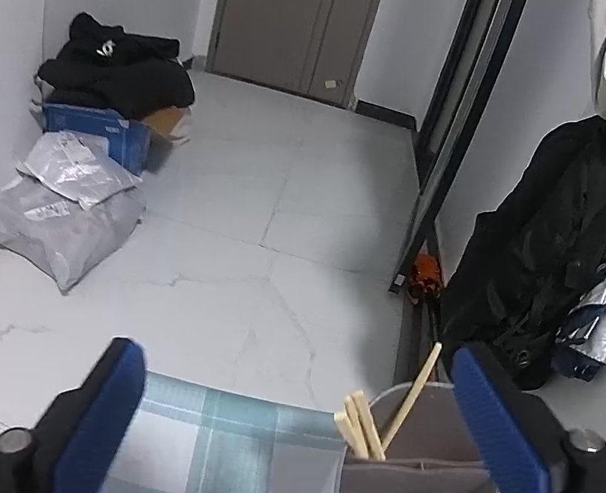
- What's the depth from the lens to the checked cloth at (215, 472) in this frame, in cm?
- about 36.2 cm
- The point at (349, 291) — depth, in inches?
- about 50.3 in
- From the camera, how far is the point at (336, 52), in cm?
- about 237.5 cm
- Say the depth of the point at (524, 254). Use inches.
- about 21.2 in
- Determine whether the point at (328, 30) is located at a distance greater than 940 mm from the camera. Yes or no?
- yes
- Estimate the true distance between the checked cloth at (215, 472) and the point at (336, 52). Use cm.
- about 239.7 cm
